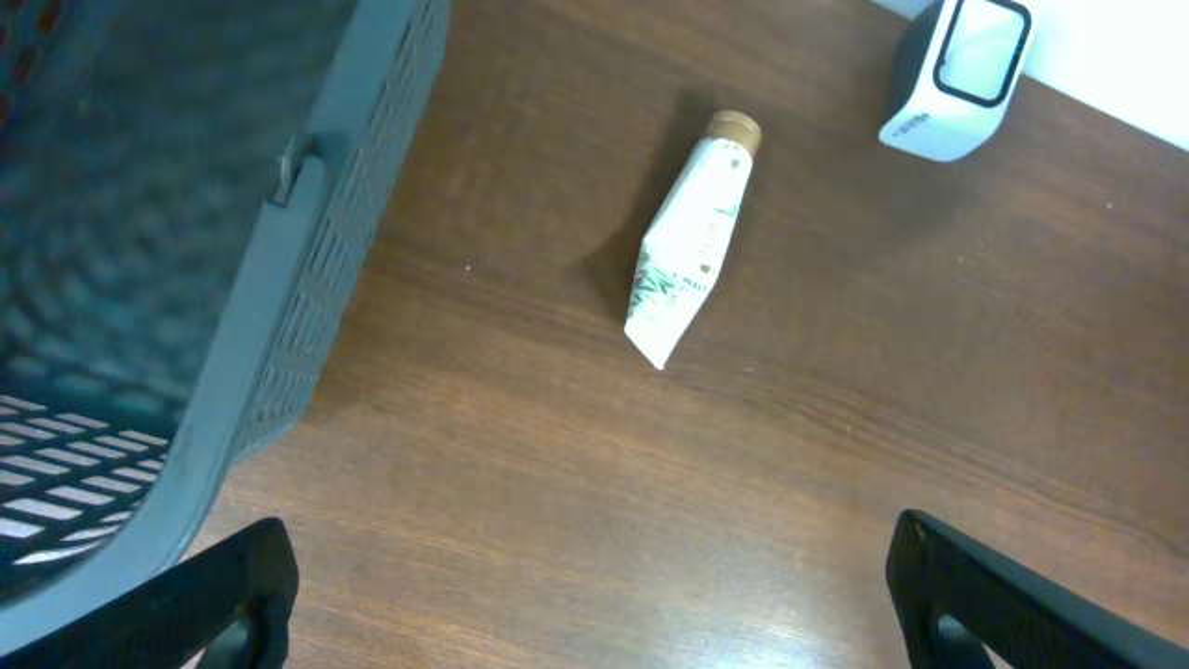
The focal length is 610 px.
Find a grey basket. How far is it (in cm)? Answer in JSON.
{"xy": [182, 249], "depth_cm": 43.1}
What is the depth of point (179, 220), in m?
0.432
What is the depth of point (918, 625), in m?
0.086
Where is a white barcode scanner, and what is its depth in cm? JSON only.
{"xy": [968, 38], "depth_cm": 51.2}
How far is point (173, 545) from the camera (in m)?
0.185
